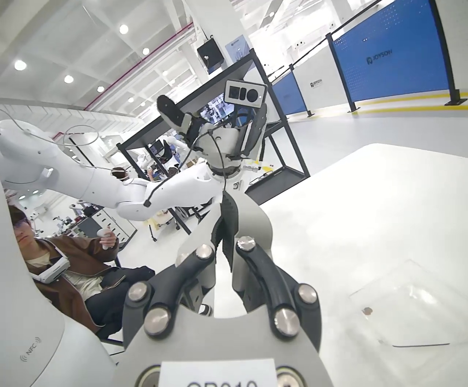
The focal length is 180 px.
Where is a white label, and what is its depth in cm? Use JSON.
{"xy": [236, 372], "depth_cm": 4.7}
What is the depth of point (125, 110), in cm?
463.9
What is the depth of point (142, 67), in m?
3.810
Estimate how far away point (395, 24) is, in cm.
133.6
